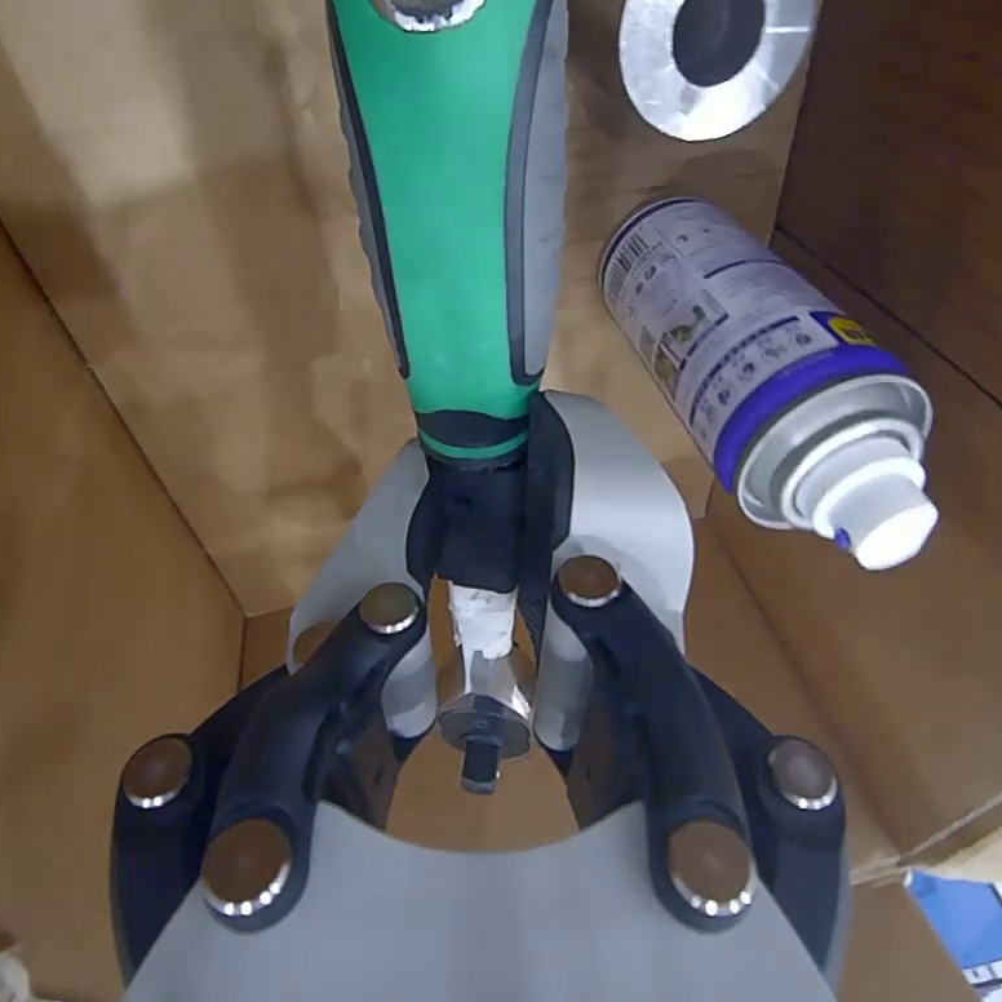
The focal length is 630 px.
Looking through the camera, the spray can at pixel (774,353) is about 132 millimeters away.
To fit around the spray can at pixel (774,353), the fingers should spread 45 millimeters.
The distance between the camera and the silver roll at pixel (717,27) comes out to 118 millimeters.
